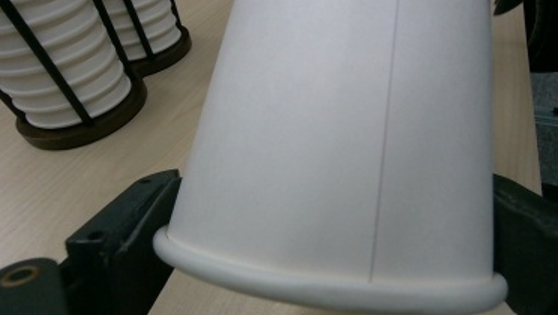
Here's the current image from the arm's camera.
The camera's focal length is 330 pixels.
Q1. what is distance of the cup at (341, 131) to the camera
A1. 63 millimetres.

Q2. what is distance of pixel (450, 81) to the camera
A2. 67 millimetres.

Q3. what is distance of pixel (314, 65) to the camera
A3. 67 millimetres.

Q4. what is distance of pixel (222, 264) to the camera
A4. 63 millimetres.

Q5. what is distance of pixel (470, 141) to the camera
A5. 67 millimetres.

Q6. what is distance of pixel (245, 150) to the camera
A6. 68 millimetres.

